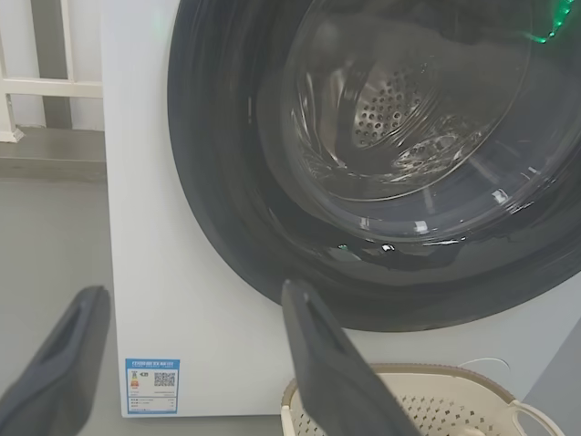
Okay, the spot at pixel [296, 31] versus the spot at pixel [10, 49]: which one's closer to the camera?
the spot at pixel [296, 31]
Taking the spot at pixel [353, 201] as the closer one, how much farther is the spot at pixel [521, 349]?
6.0in
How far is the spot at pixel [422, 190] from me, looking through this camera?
21.2in
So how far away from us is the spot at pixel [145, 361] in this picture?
20.5in
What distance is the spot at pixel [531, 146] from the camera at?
20.6in
